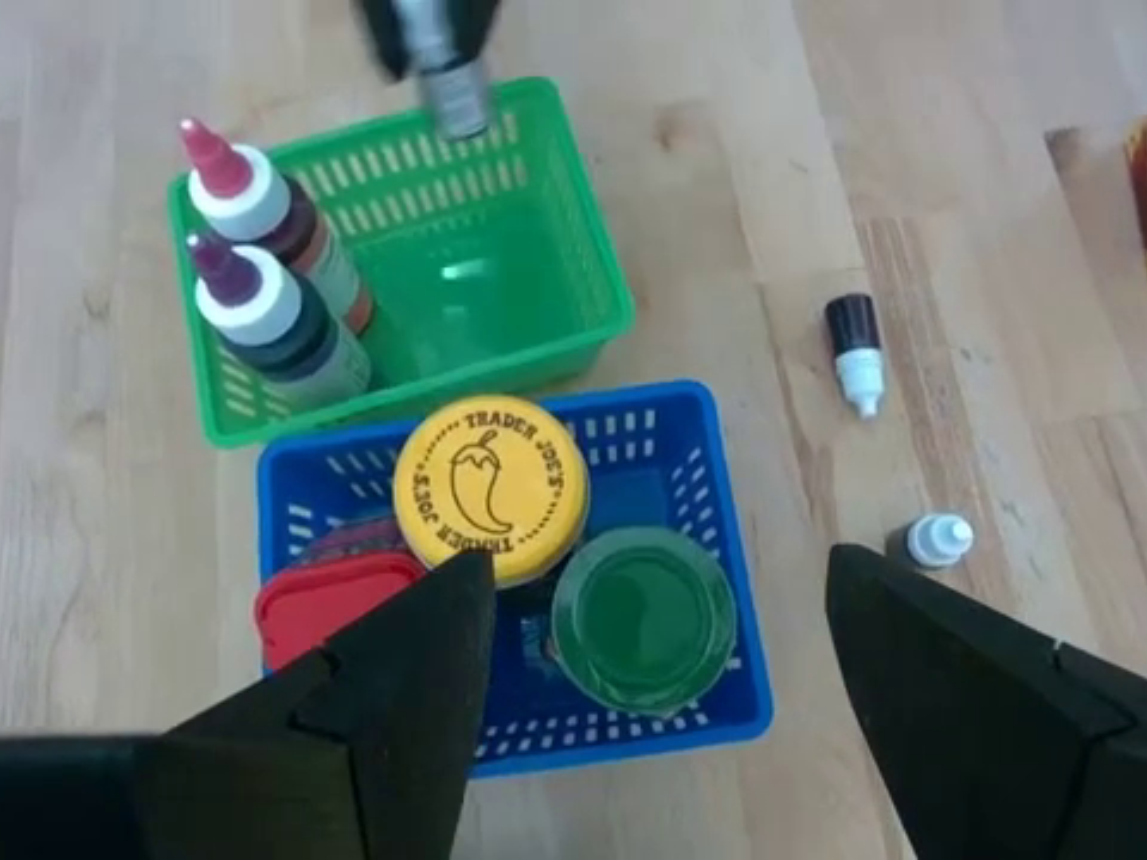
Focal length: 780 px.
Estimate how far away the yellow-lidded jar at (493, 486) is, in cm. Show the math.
Real size ~ 4.9 cm
Endpoints: (398, 462), (585, 511)
Size in the image = sqrt((585 - 398)**2 + (511 - 462)**2) = 193 px
Depth = focal length * real size / size in the image = 780 * 4.9 / 193 = 19.8 cm
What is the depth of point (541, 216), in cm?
33.5
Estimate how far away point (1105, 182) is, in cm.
33.4
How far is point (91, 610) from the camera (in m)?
0.299
